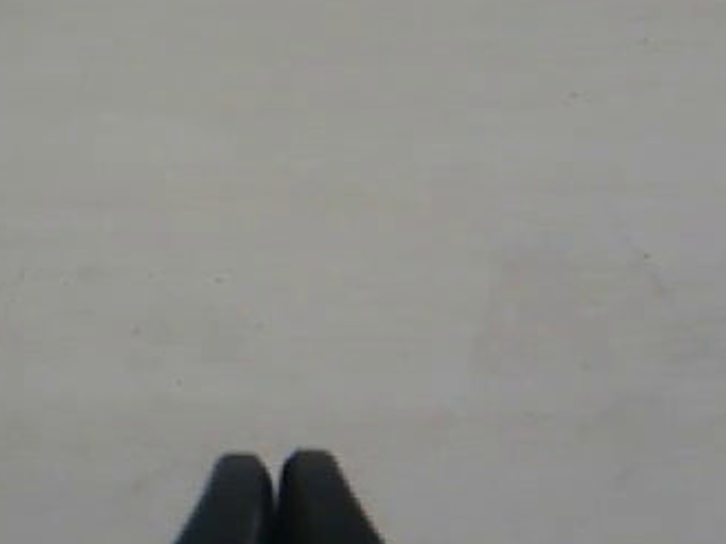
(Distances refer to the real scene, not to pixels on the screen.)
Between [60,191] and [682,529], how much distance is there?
28.4 cm

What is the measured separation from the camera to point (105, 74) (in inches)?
21.92

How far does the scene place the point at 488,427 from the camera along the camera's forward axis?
0.37m

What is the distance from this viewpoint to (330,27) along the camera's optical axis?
2.030ft

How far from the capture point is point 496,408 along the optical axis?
1.244ft

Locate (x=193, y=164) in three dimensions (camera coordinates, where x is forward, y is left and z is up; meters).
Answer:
(0.492, 0.077, 0.049)

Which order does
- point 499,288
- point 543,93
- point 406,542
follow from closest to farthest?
point 406,542 → point 499,288 → point 543,93

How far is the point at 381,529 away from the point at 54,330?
0.14 m

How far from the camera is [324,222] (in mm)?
461

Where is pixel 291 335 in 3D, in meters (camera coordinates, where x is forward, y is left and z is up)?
(0.402, 0.027, -0.023)

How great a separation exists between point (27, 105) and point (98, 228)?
11.6 cm

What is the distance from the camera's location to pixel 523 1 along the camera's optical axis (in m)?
0.66

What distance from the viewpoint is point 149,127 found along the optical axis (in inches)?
20.33

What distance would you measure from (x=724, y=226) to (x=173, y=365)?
0.25m

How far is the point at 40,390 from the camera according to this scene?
14.56 inches

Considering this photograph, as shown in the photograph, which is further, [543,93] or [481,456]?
[543,93]

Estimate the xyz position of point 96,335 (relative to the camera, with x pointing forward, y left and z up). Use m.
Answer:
(0.394, 0.098, -0.023)

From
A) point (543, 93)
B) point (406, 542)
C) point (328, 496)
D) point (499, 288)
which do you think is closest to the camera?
point (328, 496)

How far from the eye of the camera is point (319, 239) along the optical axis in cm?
45.1

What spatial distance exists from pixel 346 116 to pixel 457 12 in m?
0.15

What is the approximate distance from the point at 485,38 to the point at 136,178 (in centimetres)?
23.5

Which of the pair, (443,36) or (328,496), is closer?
(328,496)

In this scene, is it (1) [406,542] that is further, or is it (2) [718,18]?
(2) [718,18]
